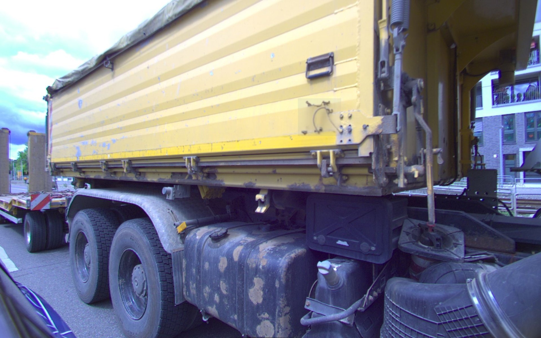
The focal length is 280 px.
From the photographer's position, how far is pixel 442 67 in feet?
3.74

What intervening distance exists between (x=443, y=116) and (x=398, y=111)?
0.62 feet

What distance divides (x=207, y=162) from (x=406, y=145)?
1028mm

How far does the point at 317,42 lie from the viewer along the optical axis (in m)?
1.05

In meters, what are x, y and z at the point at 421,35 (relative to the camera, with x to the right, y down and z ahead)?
(0.64, -0.53, 1.15)

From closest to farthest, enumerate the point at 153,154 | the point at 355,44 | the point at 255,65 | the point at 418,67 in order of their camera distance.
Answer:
the point at 355,44, the point at 418,67, the point at 255,65, the point at 153,154

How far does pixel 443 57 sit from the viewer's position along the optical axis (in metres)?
1.14

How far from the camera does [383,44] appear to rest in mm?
1003

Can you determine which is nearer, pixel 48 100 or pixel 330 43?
pixel 330 43

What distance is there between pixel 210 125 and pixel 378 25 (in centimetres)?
122

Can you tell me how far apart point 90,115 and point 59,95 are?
1.26 meters

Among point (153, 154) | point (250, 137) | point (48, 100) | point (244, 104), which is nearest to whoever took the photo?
point (244, 104)

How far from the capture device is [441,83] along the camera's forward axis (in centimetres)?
115

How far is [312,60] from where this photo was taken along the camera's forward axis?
4.00 ft

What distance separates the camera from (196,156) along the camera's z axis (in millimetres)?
1640

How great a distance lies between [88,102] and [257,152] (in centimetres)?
239

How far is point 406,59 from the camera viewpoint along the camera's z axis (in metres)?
1.26

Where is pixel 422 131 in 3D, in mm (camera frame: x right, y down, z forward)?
(659, -151, 1185)

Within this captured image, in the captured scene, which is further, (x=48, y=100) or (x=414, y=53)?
(x=48, y=100)

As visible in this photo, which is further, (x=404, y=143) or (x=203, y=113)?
(x=203, y=113)

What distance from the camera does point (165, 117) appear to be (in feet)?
5.58

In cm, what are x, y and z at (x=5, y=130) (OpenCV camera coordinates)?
(-1094, -153, 1179)

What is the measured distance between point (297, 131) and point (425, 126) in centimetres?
69
